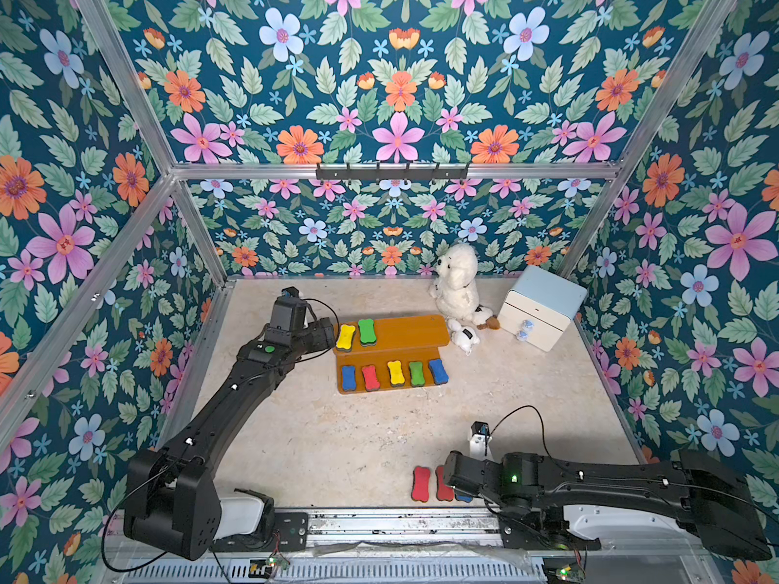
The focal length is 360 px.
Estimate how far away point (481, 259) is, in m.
1.22
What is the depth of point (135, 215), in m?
0.82
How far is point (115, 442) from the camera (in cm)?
78.8
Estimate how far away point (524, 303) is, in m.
0.97
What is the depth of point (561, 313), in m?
0.93
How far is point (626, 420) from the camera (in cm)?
95.7
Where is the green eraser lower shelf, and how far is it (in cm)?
(417, 379), 94.7 cm
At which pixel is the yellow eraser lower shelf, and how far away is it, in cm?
(397, 376), 95.8 cm
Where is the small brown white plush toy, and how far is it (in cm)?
(483, 318), 109.1 cm
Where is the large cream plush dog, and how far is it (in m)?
(455, 286), 0.990 m
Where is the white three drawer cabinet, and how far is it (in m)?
(550, 302), 0.967 m
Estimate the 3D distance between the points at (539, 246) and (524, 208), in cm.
16.8
